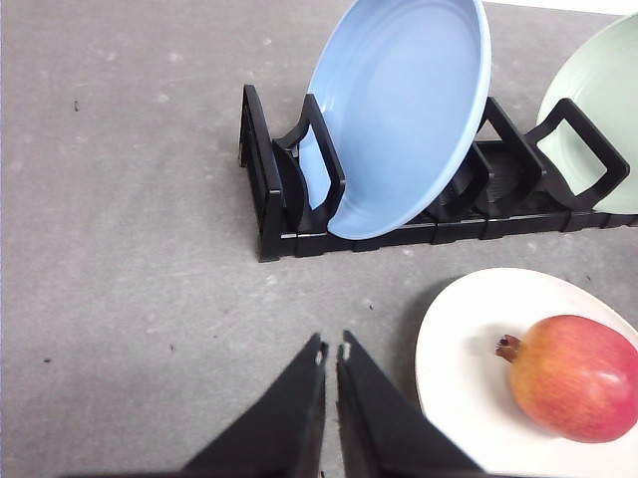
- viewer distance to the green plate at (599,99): 47.6 centimetres
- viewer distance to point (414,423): 8.1 centimetres
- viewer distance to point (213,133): 43.6 centimetres
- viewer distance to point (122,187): 37.4 centimetres
